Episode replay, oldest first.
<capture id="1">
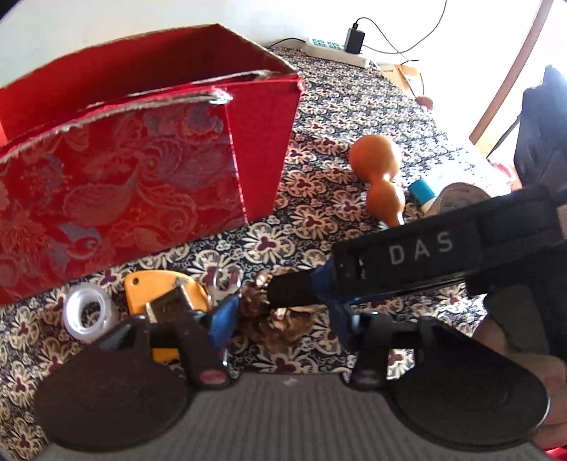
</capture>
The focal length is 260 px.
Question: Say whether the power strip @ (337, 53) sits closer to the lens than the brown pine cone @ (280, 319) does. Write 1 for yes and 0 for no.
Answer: 0

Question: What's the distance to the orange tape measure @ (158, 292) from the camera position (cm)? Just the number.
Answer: 15.3

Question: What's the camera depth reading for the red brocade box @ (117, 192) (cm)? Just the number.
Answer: 12.2

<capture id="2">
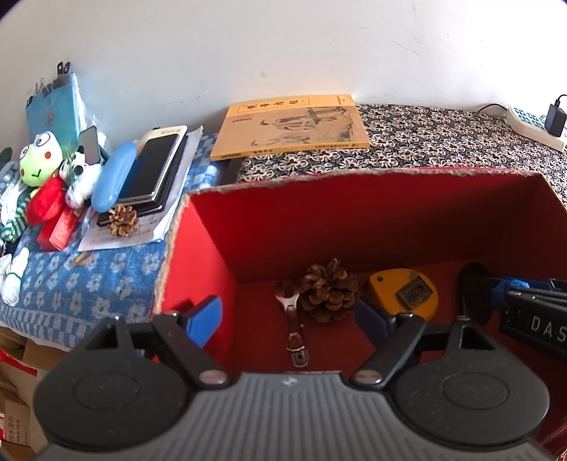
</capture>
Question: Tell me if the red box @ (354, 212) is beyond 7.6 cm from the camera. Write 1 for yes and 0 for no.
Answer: 1

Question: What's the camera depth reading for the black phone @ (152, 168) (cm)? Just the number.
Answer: 38.6

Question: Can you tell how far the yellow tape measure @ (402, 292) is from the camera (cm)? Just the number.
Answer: 21.0

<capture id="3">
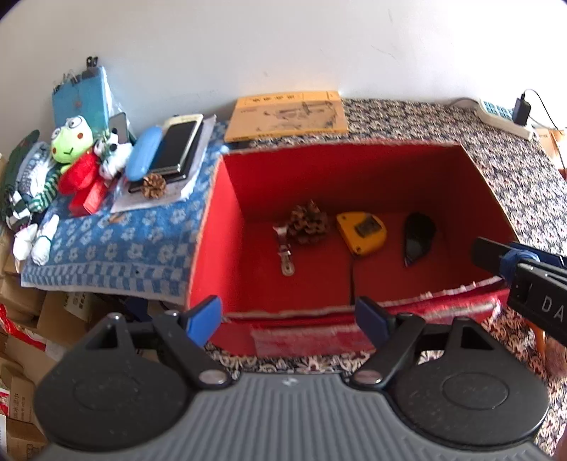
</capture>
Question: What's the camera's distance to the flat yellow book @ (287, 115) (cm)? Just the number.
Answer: 52.0

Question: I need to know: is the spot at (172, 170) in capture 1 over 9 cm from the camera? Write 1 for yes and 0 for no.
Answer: 1

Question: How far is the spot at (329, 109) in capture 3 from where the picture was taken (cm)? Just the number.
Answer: 52.0

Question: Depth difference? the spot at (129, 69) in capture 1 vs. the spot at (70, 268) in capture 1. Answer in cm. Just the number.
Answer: 5.6

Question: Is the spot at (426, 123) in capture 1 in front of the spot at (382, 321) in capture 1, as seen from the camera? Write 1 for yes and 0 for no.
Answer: 0

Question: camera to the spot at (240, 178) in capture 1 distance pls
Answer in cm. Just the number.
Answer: 17.4

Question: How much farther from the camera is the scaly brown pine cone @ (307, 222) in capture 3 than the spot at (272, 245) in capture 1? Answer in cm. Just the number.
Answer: 10.5

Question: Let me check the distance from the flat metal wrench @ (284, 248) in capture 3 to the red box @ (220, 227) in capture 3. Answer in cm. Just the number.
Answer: 9.2

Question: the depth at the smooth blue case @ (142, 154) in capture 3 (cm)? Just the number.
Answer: 45.9

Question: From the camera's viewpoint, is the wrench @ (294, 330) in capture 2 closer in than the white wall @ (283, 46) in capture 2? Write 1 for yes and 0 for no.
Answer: 1

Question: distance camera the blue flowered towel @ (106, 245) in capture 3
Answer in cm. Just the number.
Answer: 40.3

